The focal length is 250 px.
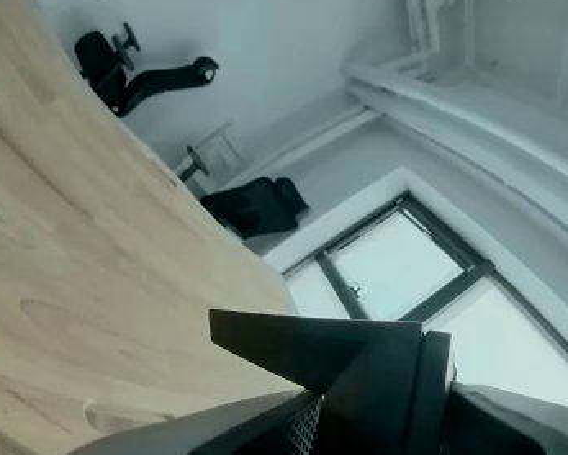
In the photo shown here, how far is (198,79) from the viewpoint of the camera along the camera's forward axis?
68.65 inches

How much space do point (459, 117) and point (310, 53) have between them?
1.55 m

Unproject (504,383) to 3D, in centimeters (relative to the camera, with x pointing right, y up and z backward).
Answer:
(114.6, -86.2, -81.4)

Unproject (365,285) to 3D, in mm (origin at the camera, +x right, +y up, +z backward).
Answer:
(567, -414, -1671)

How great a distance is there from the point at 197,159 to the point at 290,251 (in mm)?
902

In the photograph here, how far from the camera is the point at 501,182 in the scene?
3.607ft

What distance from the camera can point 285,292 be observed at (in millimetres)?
1096

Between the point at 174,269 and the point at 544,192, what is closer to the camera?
the point at 174,269

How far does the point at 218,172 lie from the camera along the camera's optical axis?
248.3 cm

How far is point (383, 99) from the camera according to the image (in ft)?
6.24

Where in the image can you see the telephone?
[362, 401]

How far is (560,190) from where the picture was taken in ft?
2.24

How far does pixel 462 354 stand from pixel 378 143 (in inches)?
72.67

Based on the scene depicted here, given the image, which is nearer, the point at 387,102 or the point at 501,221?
the point at 501,221

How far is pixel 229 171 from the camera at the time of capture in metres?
2.50

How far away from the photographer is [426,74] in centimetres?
212.2

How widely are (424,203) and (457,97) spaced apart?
0.84 m

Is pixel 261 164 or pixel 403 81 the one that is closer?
pixel 403 81
